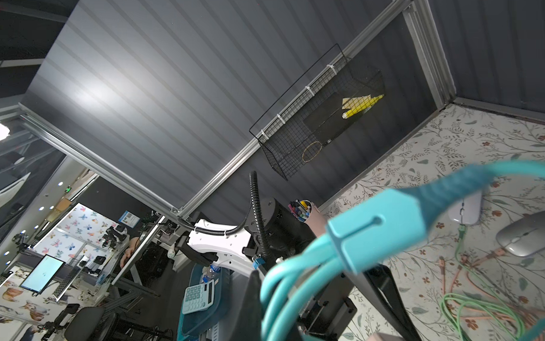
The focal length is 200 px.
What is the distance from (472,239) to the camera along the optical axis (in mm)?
472

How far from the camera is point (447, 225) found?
51.7 cm

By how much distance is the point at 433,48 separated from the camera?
25.60 inches

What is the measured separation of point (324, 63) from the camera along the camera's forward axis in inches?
24.84

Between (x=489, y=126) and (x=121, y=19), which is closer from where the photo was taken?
(x=121, y=19)

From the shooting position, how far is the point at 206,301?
901 mm

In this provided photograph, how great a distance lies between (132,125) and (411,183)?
0.89 m

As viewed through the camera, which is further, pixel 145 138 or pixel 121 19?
pixel 145 138

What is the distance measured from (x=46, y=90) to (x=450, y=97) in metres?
1.27

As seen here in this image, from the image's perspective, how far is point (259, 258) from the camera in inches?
13.93

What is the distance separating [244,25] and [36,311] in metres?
4.10

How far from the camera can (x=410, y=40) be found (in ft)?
2.13

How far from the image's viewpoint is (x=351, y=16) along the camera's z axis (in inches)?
23.18

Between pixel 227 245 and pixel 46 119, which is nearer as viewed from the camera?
pixel 227 245

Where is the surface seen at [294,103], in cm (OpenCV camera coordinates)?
(6.9, -20.5, 65.8)

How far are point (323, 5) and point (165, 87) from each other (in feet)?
1.64

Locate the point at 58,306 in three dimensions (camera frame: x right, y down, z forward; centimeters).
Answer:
(-279.7, 165.7, 257.6)

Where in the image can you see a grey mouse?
(531, 233)
